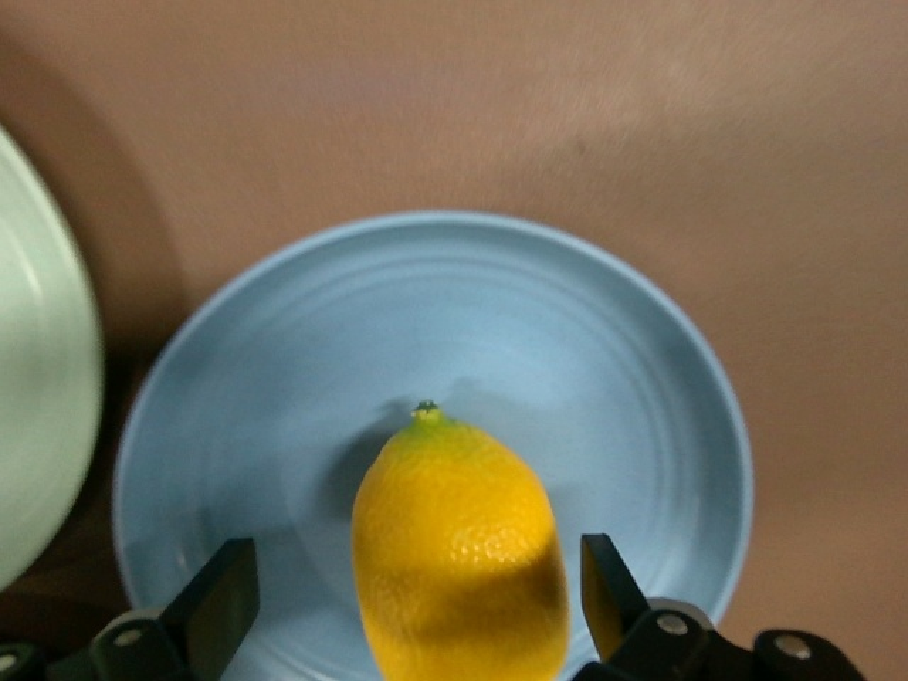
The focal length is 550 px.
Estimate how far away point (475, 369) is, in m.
0.18
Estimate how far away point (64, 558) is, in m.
0.19
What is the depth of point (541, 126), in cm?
17.1
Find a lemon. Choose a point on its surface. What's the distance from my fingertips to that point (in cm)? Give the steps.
Where the fingertips would meet: pixel (421, 542), depth ≈ 16.4 cm
Lemon: pixel (458, 566), depth ≈ 13.0 cm
Ahead = object depth − fingertip depth = 13.0 − 16.4 = -3.4 cm
Right of the fingertips ≈ 1.1 cm
Down from the fingertips ≈ -0.7 cm
Total distance = √(ahead² + right² + down²) = √((-3.4)² + 1.1² + (-0.7)²) = 3.6 cm
